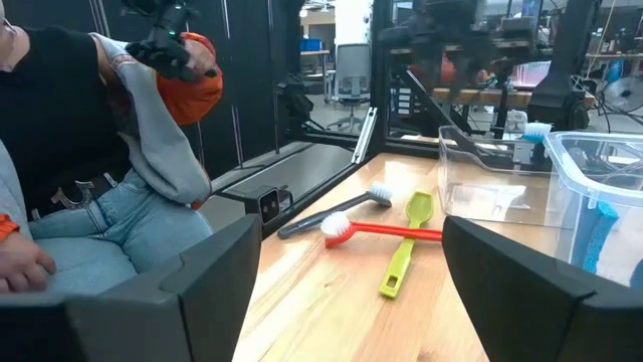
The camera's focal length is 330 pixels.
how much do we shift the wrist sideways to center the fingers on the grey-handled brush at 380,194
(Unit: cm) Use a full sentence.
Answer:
To be in line with the grey-handled brush at 380,194, the fingertips should slide 8.3 centimetres right.
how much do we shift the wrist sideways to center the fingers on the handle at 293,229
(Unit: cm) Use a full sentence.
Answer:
To be in line with the handle at 293,229, the fingertips should slide 5.1 centimetres left.
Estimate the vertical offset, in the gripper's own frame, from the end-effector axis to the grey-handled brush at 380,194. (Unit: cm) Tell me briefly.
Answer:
It's 14.8 centimetres down in the gripper's frame.
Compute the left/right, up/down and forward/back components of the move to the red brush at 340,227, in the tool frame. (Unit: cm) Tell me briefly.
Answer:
Shift 1.3 centimetres right, 15.3 centimetres down and 28.8 centimetres forward.
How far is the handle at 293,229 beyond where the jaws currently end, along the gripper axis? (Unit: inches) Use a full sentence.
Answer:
The axial distance from the jaws to the handle at 293,229 is 12.4 inches.
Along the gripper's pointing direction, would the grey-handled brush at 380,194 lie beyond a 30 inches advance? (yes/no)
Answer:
no
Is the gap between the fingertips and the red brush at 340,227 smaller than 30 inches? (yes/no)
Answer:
yes
